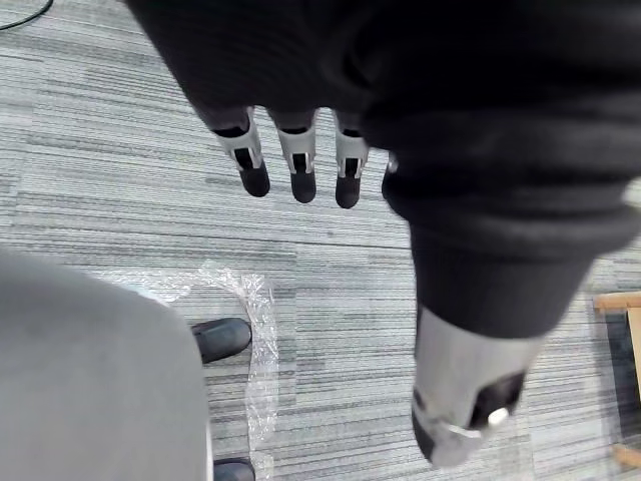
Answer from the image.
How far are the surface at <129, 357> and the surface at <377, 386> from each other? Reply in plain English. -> Between the surface at <129, 357> and the surface at <377, 386>, the distance is 54.2 centimetres.
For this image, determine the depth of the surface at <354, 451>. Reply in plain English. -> In this image, the depth of the surface at <354, 451> is roughly 57.0 centimetres.
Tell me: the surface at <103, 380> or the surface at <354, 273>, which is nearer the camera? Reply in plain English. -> In the depth comparison of the surface at <103, 380> and the surface at <354, 273>, the closer one is the surface at <103, 380>.
